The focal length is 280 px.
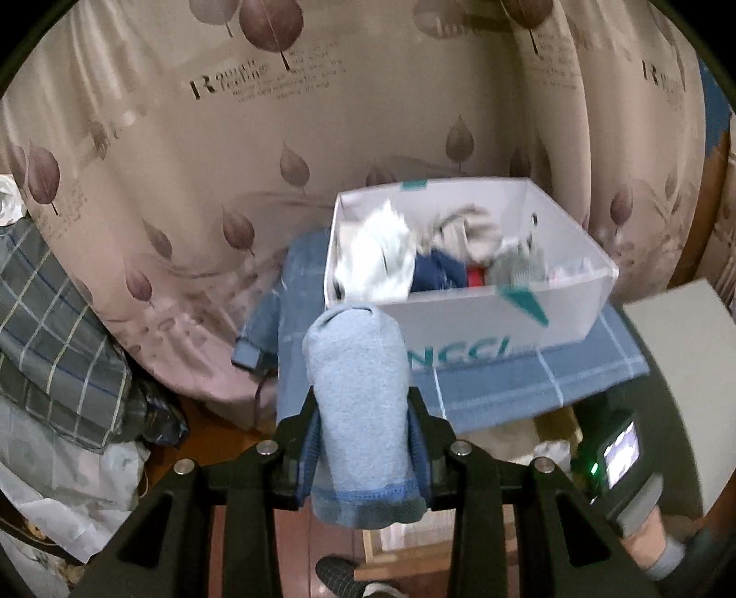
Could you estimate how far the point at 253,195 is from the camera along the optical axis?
0.454 m

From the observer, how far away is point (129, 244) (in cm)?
40.1

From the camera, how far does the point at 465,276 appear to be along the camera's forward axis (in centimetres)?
24.2

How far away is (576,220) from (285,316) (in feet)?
1.523

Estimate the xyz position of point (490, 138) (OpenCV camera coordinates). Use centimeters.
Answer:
(22.2, -31.1, 38.7)

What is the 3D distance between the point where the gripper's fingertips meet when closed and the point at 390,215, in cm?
19.3

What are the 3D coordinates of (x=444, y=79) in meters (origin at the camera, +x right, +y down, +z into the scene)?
(0.121, -0.358, 0.302)

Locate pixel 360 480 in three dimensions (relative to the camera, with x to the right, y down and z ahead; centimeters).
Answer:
(-0.1, 5.7, 8.6)

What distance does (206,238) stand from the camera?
443mm

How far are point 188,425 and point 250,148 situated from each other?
2.940 ft

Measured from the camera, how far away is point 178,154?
33.8 cm

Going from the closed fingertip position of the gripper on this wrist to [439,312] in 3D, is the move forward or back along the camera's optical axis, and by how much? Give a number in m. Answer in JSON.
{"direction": "forward", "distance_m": 0.092}

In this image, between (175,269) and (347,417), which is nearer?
(347,417)

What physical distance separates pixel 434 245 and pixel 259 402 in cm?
53.8

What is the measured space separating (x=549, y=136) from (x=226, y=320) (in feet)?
2.229

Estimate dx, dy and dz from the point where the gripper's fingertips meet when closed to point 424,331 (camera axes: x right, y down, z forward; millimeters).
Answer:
(53, -22, 113)

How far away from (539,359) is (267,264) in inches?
20.18

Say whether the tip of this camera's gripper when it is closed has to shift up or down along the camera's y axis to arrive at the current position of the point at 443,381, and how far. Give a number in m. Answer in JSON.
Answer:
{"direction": "down", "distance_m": 0.033}

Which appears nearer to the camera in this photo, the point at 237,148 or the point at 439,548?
the point at 439,548

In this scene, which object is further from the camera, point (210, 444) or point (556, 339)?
point (210, 444)

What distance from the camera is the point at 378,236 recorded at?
0.255 m

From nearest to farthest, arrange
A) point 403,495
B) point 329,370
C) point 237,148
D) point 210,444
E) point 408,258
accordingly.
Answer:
1. point 403,495
2. point 329,370
3. point 408,258
4. point 237,148
5. point 210,444

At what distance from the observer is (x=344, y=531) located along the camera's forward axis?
0.552 m

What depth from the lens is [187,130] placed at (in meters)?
0.320

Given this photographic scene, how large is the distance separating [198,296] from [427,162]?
19.94 inches

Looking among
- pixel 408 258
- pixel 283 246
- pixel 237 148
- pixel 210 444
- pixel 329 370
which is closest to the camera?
pixel 329 370

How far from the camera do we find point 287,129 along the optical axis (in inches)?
14.67
